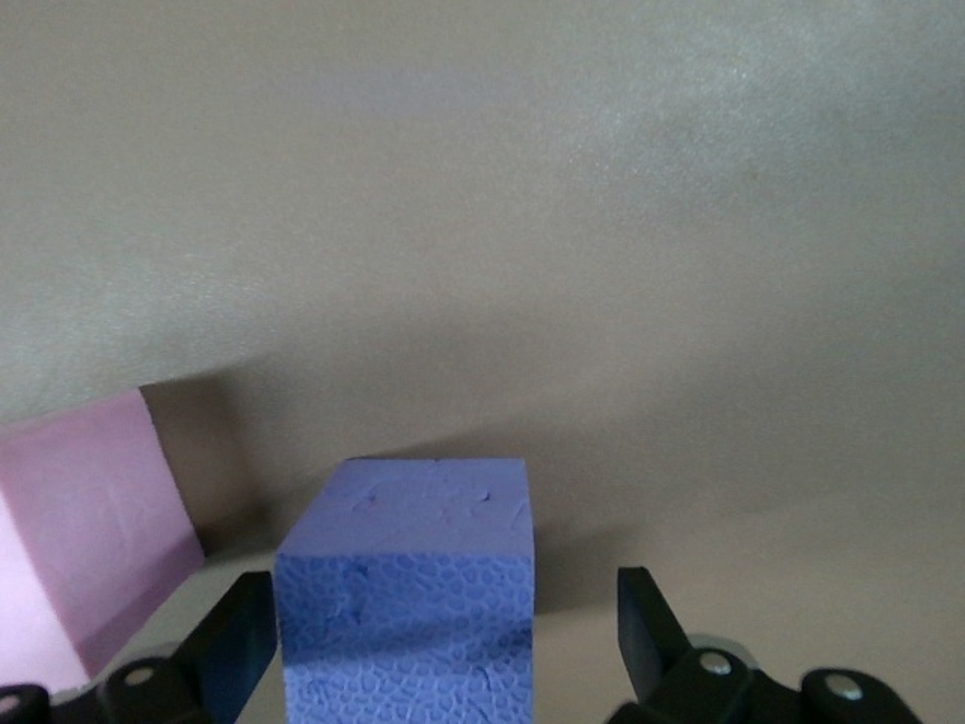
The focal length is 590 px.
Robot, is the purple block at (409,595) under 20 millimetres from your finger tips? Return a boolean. False
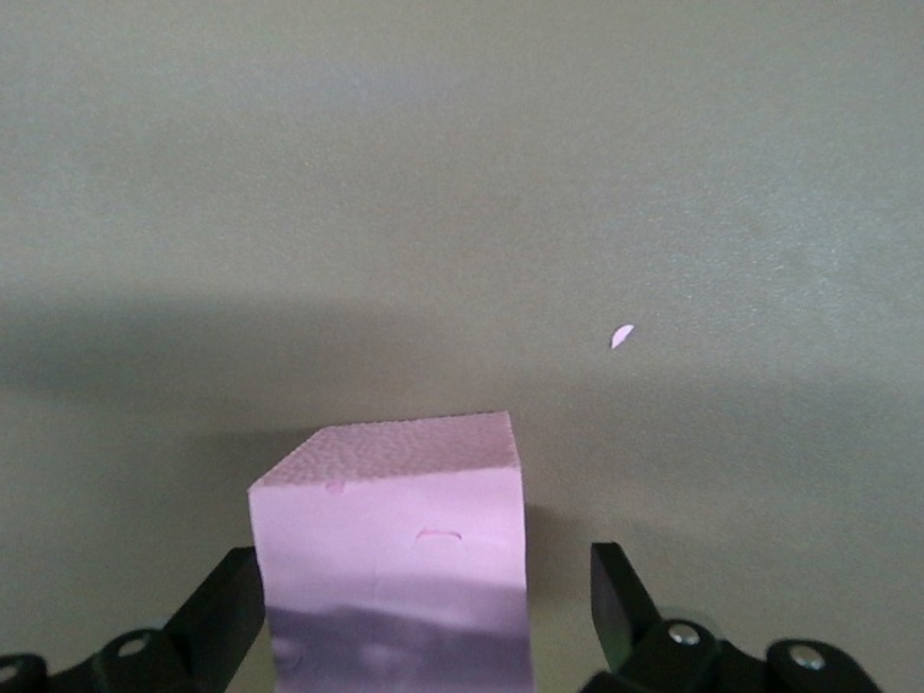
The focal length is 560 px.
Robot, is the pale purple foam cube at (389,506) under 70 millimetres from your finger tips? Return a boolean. True
